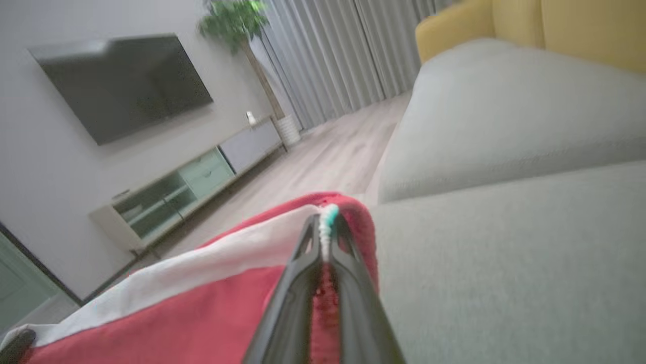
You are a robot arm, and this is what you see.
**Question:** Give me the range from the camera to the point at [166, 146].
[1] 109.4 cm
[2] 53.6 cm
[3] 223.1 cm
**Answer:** [3] 223.1 cm

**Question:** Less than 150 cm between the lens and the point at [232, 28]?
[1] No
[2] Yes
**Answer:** [1] No

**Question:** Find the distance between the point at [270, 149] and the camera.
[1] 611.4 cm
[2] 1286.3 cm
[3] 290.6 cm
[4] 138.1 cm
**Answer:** [3] 290.6 cm

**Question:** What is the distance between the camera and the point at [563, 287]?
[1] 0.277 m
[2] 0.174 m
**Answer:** [2] 0.174 m

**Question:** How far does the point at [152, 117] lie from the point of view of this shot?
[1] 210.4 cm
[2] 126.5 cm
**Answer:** [1] 210.4 cm

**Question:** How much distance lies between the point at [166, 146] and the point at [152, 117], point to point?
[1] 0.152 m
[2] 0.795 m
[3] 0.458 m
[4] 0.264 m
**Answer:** [4] 0.264 m

